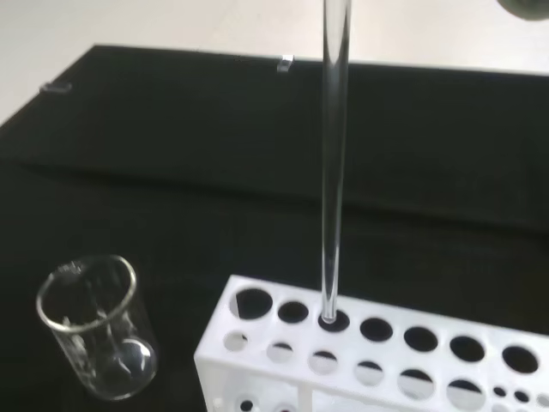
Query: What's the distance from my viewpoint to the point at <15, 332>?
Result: 46.9 cm
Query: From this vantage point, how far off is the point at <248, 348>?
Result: 34.2 cm
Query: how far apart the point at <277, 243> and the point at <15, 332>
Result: 25.3 cm
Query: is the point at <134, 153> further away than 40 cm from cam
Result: yes
